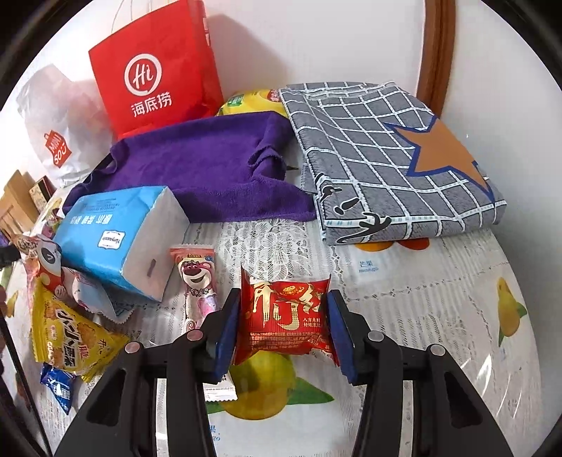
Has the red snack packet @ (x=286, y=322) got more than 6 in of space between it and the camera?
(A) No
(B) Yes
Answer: A
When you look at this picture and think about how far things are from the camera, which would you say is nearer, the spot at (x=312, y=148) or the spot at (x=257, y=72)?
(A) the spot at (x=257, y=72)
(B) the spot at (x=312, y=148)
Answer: B
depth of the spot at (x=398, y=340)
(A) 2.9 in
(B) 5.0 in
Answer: B
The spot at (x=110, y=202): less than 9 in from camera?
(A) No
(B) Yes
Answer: B
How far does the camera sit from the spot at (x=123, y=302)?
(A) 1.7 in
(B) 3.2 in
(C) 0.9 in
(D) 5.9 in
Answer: D
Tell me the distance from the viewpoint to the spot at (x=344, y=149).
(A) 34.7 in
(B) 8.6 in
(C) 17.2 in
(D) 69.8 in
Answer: B
